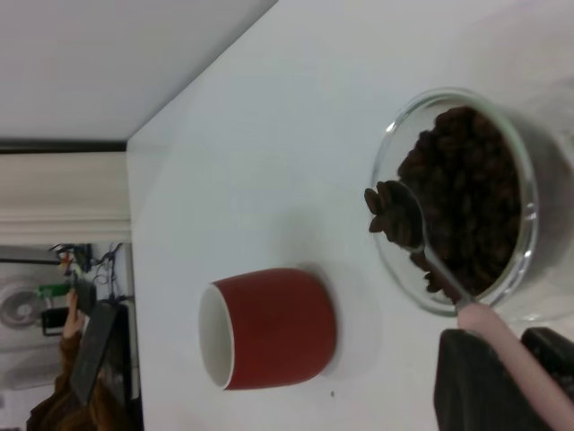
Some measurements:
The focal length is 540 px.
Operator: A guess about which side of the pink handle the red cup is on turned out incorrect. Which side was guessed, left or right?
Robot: Right
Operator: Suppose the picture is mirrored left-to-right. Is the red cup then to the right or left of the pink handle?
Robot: Right
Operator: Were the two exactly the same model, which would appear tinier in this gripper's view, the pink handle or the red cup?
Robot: The red cup
